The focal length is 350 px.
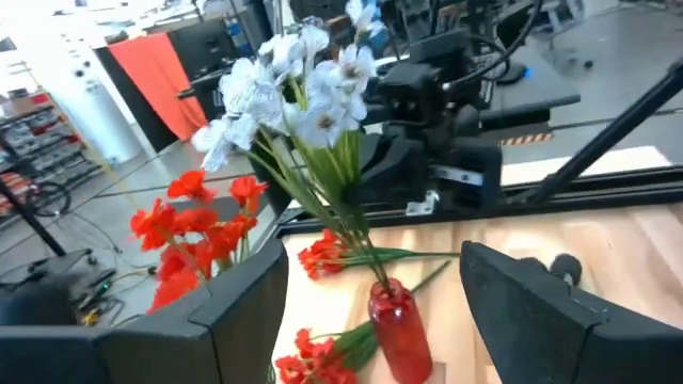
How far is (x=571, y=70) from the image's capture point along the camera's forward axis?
334.8cm

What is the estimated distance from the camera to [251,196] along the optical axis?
0.967 feet

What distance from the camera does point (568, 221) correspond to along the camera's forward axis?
0.541 metres

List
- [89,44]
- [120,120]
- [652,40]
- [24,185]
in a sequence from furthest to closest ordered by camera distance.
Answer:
1. [120,120]
2. [89,44]
3. [652,40]
4. [24,185]

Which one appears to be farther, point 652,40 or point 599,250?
point 652,40

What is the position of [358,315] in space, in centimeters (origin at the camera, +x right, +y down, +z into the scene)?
(2.0, 17.8, 51.3)

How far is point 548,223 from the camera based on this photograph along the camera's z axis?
0.552 metres

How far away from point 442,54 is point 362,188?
17.6cm

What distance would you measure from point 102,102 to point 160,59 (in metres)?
1.192

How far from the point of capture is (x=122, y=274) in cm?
269.7

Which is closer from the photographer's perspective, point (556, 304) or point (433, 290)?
point (556, 304)

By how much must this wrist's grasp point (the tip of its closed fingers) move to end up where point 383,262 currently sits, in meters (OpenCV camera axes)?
(0.056, 0.096, 0.478)

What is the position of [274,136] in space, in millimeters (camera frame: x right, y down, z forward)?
(-47, -40, 233)

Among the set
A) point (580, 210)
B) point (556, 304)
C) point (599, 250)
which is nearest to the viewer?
point (556, 304)

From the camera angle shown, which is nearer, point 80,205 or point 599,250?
point 599,250

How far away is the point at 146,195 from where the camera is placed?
13.217 ft

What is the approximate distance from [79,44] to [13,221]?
2646mm

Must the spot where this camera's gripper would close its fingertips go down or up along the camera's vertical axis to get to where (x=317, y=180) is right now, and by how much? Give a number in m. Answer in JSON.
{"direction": "up", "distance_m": 0.030}

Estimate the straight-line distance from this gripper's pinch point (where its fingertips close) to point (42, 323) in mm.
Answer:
170

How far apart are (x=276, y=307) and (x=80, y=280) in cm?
346.4

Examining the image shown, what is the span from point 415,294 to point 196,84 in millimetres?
3839

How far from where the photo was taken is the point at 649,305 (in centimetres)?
39.1

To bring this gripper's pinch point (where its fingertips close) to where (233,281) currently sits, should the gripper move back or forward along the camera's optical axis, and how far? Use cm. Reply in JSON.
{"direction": "back", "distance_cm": 3.2}

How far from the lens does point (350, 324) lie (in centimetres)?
50.1

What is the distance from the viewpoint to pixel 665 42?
3.242 metres

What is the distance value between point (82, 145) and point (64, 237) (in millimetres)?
2369

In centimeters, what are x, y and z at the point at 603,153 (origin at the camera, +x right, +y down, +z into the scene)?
(37.6, -6.1, 49.6)
